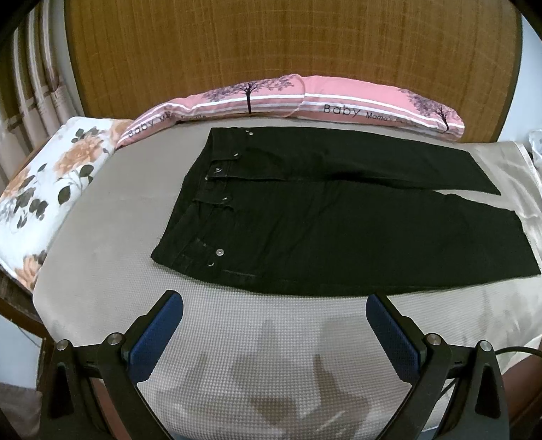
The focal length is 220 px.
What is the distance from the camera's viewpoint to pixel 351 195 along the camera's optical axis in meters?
0.325

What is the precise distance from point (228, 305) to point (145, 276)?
130 mm

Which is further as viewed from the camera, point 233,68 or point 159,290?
point 233,68

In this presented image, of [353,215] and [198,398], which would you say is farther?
[353,215]

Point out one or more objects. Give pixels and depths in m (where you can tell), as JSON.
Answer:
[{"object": "wooden headboard", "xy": [273, 49], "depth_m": 0.533}, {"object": "bed", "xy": [96, 243], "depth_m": 0.299}, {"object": "long pink bolster", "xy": [301, 98], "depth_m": 0.484}, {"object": "floral pillow", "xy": [50, 183]}]

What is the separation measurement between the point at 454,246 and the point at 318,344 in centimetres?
26.9

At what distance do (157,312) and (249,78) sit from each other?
75.0 centimetres

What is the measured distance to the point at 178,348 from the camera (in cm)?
19.9

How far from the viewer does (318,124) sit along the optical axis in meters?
0.515

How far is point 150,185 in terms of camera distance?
38.8cm

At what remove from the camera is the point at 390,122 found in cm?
49.9

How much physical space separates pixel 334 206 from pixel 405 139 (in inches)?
14.46

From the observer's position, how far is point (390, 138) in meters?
0.469

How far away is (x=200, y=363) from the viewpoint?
0.618ft

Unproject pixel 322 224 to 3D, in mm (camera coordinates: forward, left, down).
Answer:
(291, -70, 6)

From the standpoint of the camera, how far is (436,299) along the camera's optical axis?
0.702ft

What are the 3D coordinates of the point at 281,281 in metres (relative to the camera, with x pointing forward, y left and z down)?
(0.240, -0.012, 0.070)
